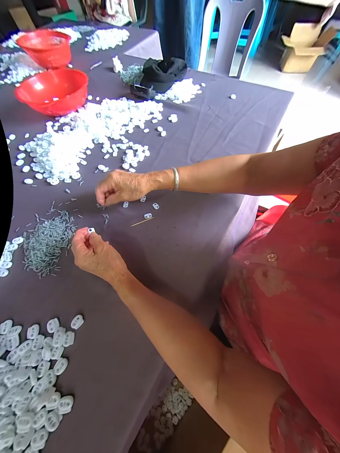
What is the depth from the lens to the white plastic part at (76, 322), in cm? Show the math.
Opposite edges: (82, 316), (71, 328)
Actual size across the line of sight ≈ 3.1 cm
Apparent size = √((82 − 71)² + (328 − 316)²) = 16 px
Focal length ≈ 140 px
Depth = focal length × actual size / apparent size = 140 × 3.1 / 16 = 27.1 cm
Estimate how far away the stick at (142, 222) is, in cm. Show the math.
Opposite edges: (130, 226), (153, 217)
Actual size across the line of sight ≈ 6.2 cm
Apparent size = √((153 − 130)² + (226 − 217)²) = 25 px
Depth = focal length × actual size / apparent size = 140 × 6.2 / 25 = 34.7 cm
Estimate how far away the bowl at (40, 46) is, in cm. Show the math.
Opposite edges: (17, 44), (70, 44)
Actual size across the line of sight ≈ 27.7 cm
Apparent size = 70 − 17 = 53 px
Depth = focal length × actual size / apparent size = 140 × 27.7 / 53 = 73.2 cm
